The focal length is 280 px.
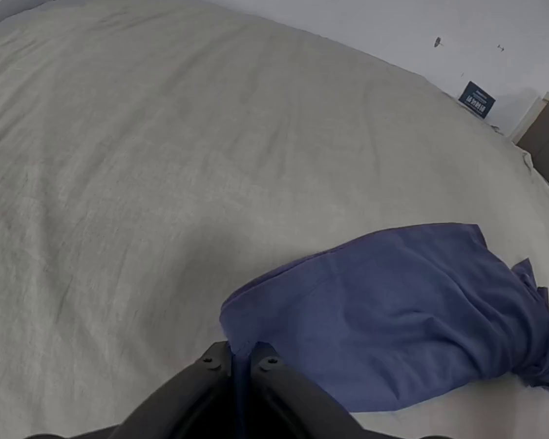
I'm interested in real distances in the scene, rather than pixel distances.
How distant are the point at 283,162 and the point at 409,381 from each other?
9.71 inches

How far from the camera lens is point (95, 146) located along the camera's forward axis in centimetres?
23.4

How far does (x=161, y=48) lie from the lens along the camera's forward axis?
0.40 meters

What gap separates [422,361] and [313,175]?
0.711 feet

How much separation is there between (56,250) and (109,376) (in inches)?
4.11

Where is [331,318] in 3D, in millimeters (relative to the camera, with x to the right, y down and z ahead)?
(44, 73, 196)

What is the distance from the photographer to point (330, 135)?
1.190 feet

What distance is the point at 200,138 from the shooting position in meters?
0.28

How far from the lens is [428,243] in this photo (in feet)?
0.94

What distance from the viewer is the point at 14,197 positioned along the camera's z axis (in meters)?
0.17

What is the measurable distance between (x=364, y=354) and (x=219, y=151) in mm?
234

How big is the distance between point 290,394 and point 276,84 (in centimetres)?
43.4

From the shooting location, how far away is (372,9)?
0.79m

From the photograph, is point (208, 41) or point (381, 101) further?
point (381, 101)

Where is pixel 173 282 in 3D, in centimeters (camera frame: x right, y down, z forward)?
(-7.2, 4.6, 18.6)

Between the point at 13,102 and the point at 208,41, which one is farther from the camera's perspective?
the point at 208,41

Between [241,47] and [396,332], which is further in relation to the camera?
[241,47]

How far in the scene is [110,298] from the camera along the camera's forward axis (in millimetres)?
163

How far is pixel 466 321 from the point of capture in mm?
228

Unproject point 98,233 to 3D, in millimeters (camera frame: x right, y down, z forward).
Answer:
(-136, 11, 187)

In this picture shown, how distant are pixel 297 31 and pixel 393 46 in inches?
16.07

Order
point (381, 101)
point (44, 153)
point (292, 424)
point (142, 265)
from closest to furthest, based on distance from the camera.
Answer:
1. point (292, 424)
2. point (142, 265)
3. point (44, 153)
4. point (381, 101)

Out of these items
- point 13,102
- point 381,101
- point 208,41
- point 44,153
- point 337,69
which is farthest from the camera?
point 337,69
